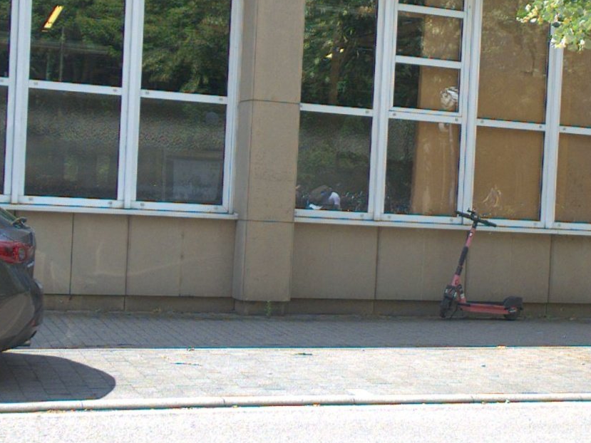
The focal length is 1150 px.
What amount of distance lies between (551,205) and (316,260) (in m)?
3.25

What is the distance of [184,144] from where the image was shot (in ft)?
41.5

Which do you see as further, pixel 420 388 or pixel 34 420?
pixel 420 388

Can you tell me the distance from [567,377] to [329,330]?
288cm

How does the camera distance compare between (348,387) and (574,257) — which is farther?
(574,257)

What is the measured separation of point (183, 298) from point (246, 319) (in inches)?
28.8

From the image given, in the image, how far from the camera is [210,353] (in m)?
10.1

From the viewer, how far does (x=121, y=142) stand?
12.2 meters

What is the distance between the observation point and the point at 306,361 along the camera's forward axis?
10.1 meters

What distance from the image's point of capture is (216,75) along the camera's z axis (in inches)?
1043

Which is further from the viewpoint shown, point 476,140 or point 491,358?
point 476,140

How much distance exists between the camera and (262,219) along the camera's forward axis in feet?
40.9

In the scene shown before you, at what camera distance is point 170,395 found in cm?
840

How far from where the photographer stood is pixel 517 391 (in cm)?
940

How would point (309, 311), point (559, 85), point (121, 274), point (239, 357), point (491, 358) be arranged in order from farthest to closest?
point (559, 85) > point (309, 311) > point (121, 274) > point (491, 358) > point (239, 357)

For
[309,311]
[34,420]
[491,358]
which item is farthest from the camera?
[309,311]

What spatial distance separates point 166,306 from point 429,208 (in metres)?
3.44

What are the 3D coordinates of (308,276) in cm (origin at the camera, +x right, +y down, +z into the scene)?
(15, 60, 1305)

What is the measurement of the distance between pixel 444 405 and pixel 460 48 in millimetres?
6156

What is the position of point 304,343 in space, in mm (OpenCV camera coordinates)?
(92, 1123, 11109)

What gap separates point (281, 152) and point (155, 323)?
224cm

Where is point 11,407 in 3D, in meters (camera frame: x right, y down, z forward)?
(-1.90, 1.19, 7.78)

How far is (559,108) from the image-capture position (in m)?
14.2
